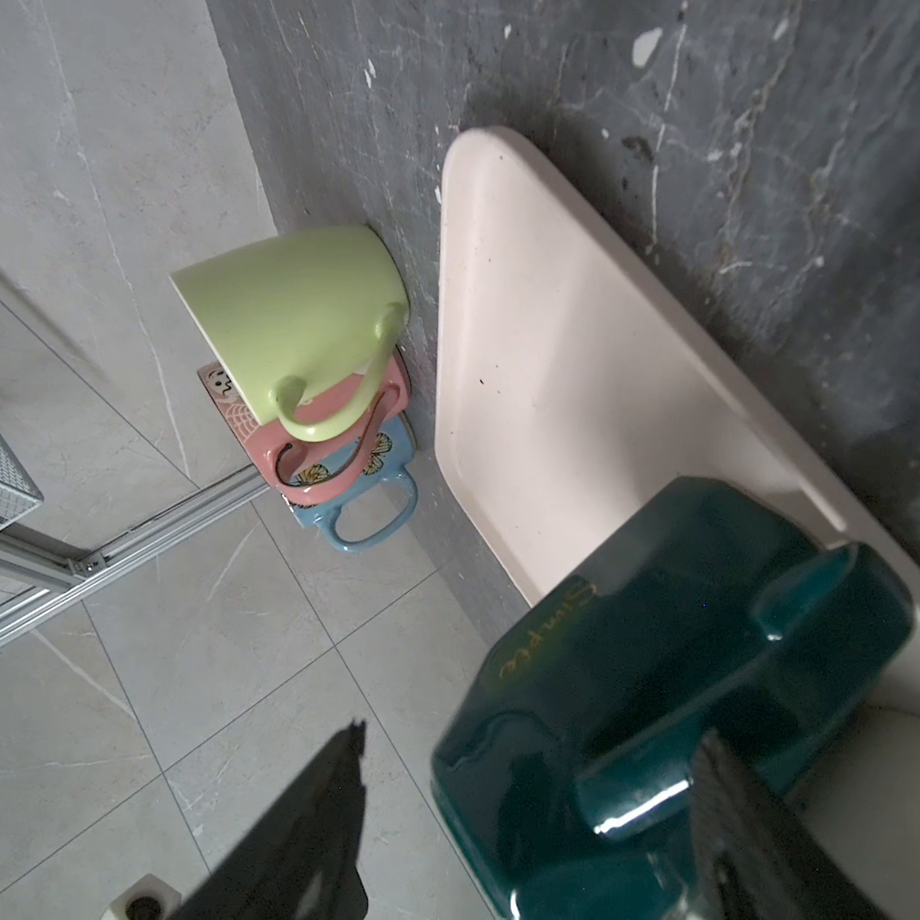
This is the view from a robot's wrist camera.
Does a leftward nudge carry the mug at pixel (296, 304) toward the centre or away from the centre of the image?
=> away from the centre
Scanning the photo from its left edge to its right, does the centre come before or after the mug?
=> after
